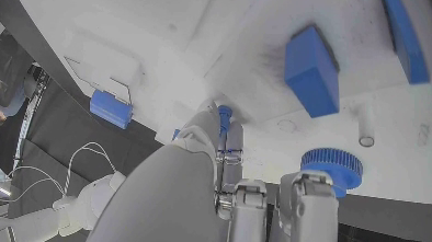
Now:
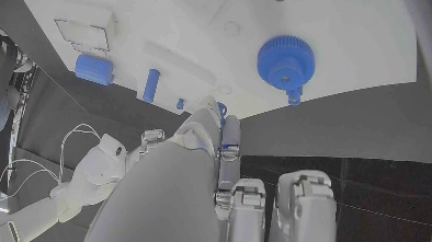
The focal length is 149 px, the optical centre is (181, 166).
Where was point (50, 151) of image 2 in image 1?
[60, 152]
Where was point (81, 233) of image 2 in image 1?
[80, 240]
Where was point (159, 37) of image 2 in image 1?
[195, 104]
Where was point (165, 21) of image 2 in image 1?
[207, 93]
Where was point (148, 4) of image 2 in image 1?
[190, 70]
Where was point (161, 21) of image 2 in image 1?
[203, 91]
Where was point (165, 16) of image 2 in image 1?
[209, 89]
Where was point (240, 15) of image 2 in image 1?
[304, 119]
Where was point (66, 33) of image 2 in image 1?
[80, 72]
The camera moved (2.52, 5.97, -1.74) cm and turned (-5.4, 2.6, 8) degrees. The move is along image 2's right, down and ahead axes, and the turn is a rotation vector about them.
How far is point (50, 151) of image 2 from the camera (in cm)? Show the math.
In image 1: (60, 152)
Lens distortion: too large to triangulate
Estimated depth ≈ 93.4 cm
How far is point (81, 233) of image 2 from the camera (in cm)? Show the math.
In image 1: (80, 240)
Lens distortion: too large to triangulate
Estimated depth ≈ 106.4 cm
